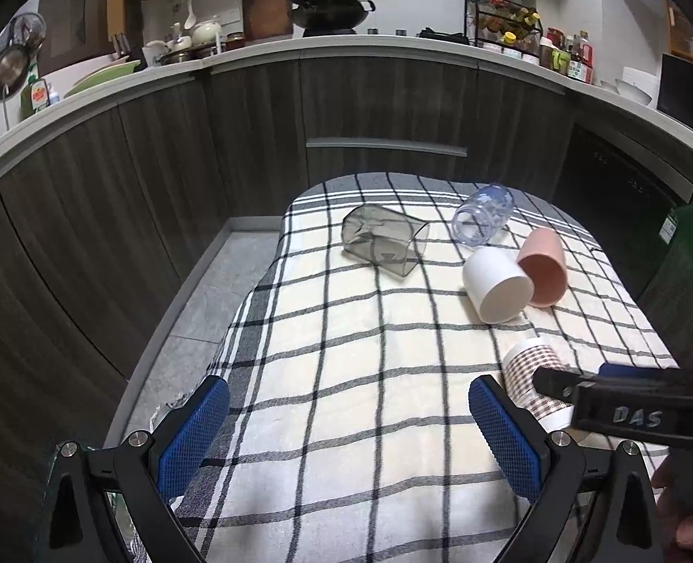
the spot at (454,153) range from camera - 94.9 centimetres.
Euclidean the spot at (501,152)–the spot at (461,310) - 91.1 centimetres.
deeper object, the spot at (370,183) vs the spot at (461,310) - The spot at (370,183).
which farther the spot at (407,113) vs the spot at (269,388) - The spot at (407,113).
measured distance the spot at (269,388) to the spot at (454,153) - 102.0 centimetres.
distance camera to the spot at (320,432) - 21.3 centimetres.
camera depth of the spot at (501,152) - 90.7 centimetres.
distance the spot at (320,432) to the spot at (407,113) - 100.0 centimetres.
